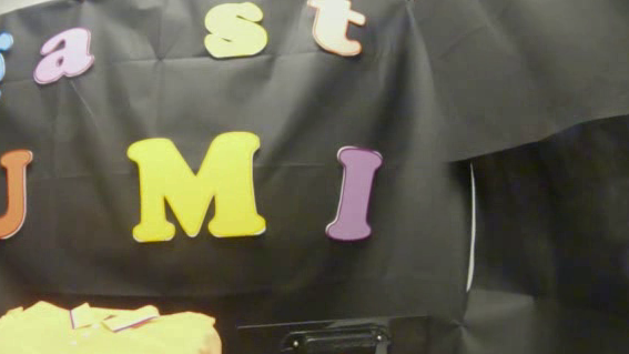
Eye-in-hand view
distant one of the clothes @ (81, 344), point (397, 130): Point (397, 130)
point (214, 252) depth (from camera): 91.2cm
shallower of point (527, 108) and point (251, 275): Point (527, 108)
